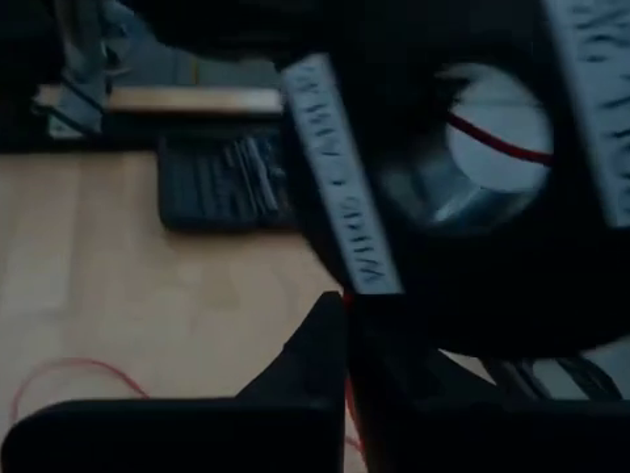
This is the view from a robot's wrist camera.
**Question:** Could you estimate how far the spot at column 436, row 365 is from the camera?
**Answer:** 0.07 metres

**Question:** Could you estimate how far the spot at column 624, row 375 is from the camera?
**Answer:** 1.38 metres

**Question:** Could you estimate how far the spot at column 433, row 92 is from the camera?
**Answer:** 0.08 metres

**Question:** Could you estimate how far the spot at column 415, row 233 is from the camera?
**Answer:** 0.09 metres

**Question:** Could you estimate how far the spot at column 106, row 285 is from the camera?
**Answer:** 0.33 metres

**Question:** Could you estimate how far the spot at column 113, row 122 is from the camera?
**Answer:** 0.49 metres

